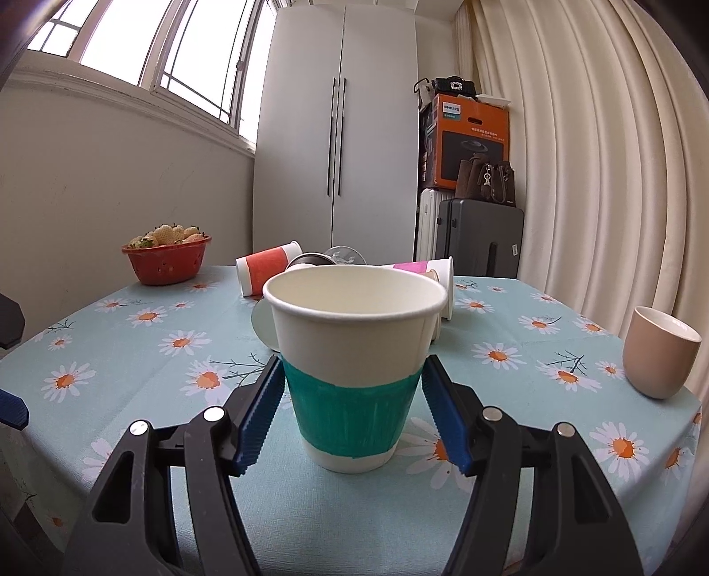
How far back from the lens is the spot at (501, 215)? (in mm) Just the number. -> 1073
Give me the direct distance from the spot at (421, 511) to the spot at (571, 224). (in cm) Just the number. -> 115.1
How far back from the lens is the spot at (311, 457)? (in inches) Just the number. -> 4.8
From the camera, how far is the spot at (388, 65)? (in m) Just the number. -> 1.273
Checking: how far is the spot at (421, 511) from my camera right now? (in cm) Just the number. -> 9.1
